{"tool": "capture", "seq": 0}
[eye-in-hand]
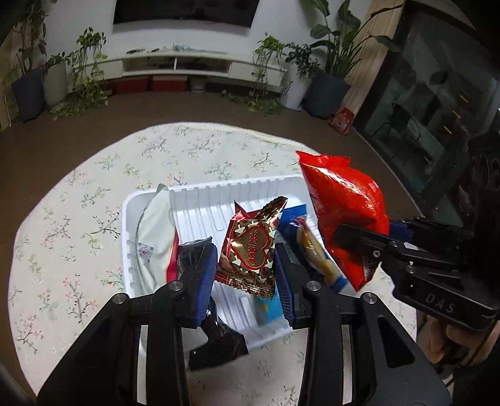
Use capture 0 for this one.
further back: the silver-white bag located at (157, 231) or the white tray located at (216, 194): white tray
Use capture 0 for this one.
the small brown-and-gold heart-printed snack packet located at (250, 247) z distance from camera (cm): 11.4
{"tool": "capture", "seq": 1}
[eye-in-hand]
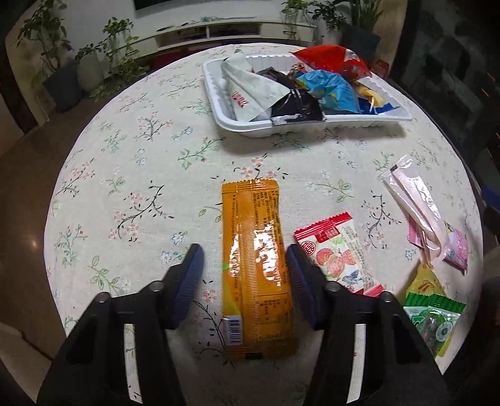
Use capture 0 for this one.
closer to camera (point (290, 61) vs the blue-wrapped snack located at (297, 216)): blue-wrapped snack located at (297, 216)
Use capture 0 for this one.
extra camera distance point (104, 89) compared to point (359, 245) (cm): 120.5
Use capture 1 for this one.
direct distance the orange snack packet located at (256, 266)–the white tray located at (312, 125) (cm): 14.1
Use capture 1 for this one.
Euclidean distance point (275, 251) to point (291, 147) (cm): 11.3
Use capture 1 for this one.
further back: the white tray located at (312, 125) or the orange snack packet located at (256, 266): white tray
